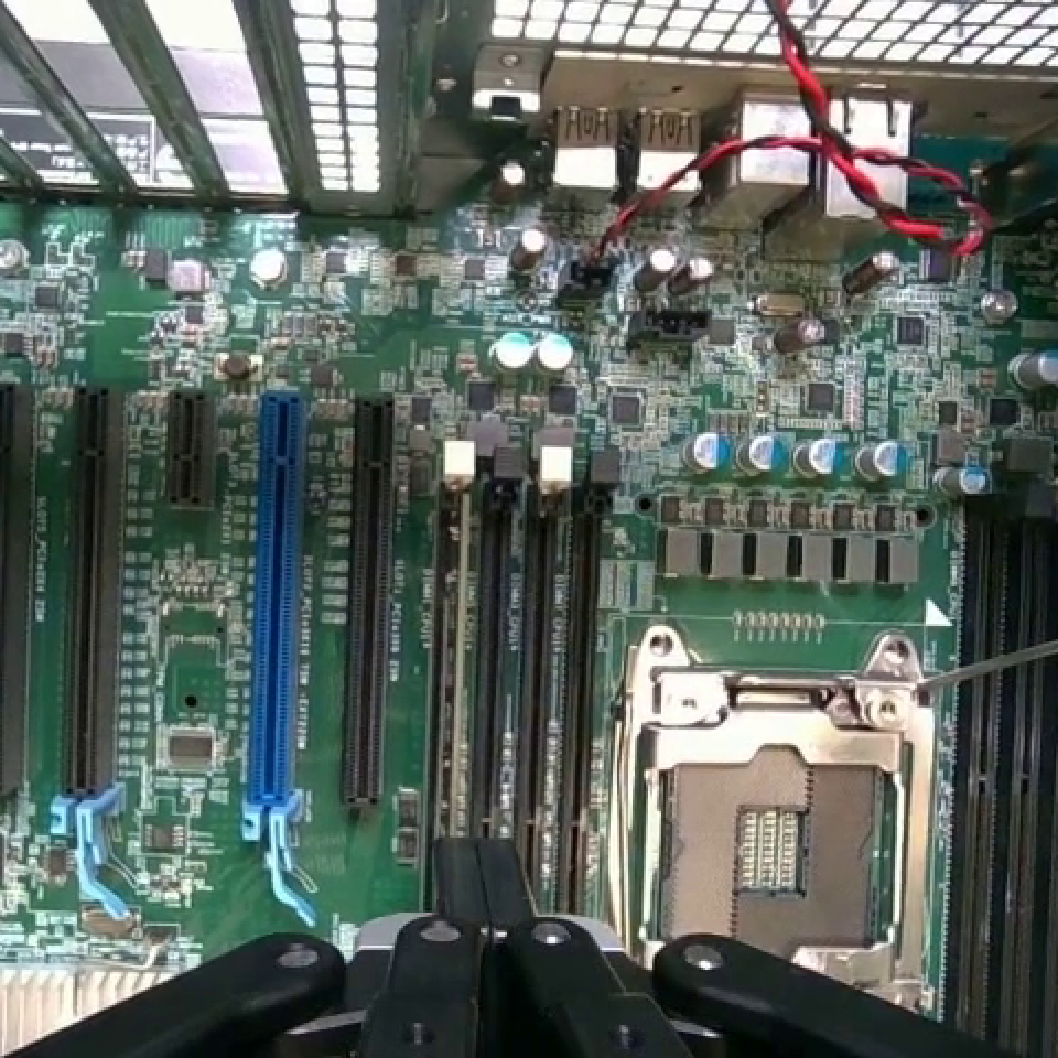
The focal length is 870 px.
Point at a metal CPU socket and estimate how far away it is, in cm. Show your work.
Pixel: (779, 816)
Edge pixels: (614, 811), (931, 820)
Apparent size = sqrt((931 - 614)^2 + (820 - 811)^2) = 317 px
Physical size ≈ 7.7 cm
Distance = focal length * physical size / apparent size = 870 * 7.7 / 317 = 21.1 cm
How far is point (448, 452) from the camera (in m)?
0.182
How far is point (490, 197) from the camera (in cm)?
20.0
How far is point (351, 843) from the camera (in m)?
0.200
